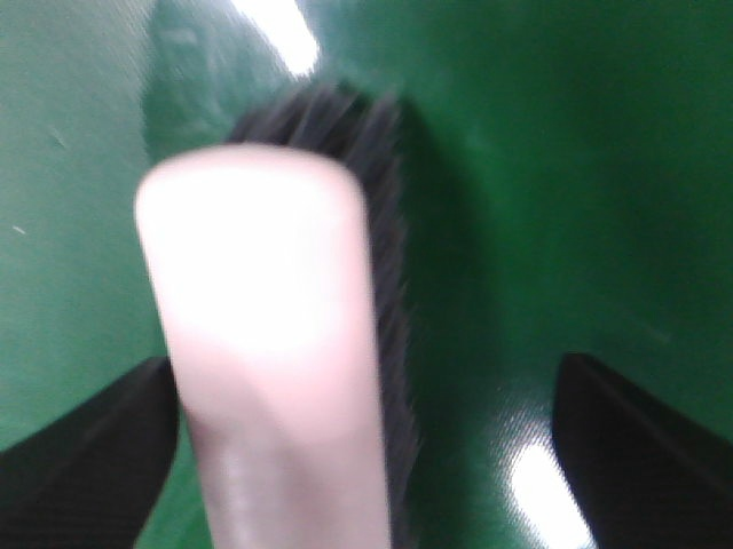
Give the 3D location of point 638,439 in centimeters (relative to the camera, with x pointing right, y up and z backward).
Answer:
(4.3, -2.9, -9.0)

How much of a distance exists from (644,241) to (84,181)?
0.145m

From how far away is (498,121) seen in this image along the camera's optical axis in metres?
0.134

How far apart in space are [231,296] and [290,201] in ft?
0.061

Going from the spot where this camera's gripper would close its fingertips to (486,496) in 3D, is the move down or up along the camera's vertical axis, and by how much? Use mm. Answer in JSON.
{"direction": "down", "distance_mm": 45}

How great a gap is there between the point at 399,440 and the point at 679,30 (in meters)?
0.127

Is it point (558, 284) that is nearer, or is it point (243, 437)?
point (243, 437)

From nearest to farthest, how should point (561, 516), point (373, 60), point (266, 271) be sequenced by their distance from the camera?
point (266, 271)
point (373, 60)
point (561, 516)

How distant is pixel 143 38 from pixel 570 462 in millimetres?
132

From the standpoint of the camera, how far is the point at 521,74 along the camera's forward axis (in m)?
0.129

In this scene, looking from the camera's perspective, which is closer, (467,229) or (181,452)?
(181,452)

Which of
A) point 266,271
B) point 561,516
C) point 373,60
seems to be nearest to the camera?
point 266,271

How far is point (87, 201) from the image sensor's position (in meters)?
0.156

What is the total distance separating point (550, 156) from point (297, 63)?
0.064m

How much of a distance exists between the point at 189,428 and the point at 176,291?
31 millimetres

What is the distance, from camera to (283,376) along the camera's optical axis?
10.0 centimetres

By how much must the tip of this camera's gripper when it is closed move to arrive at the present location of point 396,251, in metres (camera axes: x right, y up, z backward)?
(0.008, 0.031, -0.026)

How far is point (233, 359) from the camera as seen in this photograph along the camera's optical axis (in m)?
0.099

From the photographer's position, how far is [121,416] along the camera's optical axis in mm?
93

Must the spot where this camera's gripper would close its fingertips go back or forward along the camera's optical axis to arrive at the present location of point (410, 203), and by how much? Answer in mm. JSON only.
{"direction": "forward", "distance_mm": 23}

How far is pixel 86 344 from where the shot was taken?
0.174m

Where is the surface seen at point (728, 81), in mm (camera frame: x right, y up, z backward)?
(79, 38, -124)

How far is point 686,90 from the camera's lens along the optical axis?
0.126 meters

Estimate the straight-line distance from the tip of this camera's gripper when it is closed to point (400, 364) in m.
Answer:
0.041

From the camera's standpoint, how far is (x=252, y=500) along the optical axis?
4.38 inches

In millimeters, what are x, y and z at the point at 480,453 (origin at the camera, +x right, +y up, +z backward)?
(34, -59, -170)

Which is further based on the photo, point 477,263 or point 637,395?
point 477,263
